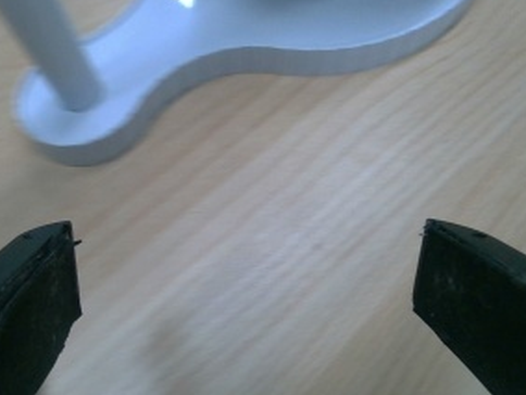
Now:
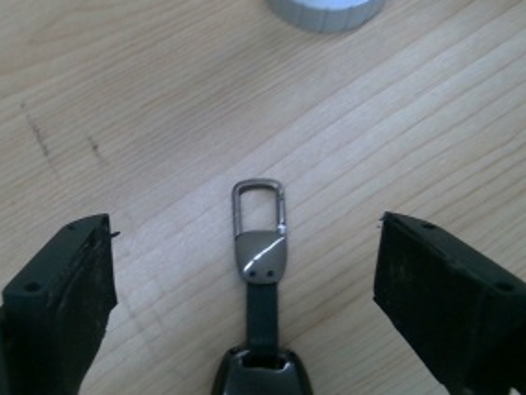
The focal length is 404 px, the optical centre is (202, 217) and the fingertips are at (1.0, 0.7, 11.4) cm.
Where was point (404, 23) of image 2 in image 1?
[166, 147]
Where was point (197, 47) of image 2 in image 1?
out of view
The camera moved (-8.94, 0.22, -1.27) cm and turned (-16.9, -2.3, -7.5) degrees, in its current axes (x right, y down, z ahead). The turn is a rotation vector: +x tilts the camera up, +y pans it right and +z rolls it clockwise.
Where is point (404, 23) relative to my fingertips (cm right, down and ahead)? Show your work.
Same point in image 1: (166, 147)
Lens distortion: small
With the camera's turn undone = (166, 147) rotated by (16.9, 2.3, 7.5) degrees = (198, 11)
Disparity in x = 198 − 404 = -206 px
Pixels from centre = 198 − 202 = -4 px
Depth = (focal length × move right − pixels from centre × move ahead) / disparity = (404 × (-8.94) − (-4) × (-1.27)) / (-206) = (-3611.76 − 5.08) / (-206) = -3616.84 / (-206) = 17.6 cm
Right of the camera ≈ 8.9 cm
Down from the camera ≈ -8.6 cm
From the fingertips = (right, down, depth) − fingertips = (8.9, -8.6, 17.6) − (1.0, 0.7, 11.4) = (7.9, -9.3, 6.2) cm
Is that point where the fingertips would close? no
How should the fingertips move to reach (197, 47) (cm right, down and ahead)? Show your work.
Same point in image 1: out of view, so can't triangulate
Depth by eye ≈ 18.1 cm
Right of the camera = (x − centre x) × depth / focal length = (197 − 202) × 18.1 / 404 = -0.2 cm
Down from the camera = (y − centre y) × depth / focal length = (47 − 217) × 18.1 / 404 = -7.6 cm
From the fingertips = (right, down, depth) − fingertips = (-0.2, -7.6, 18.1) − (1.0, 0.7, 11.4) = (-1.2, -8.3, 6.7) cm
Is that point where the fingertips would close? no
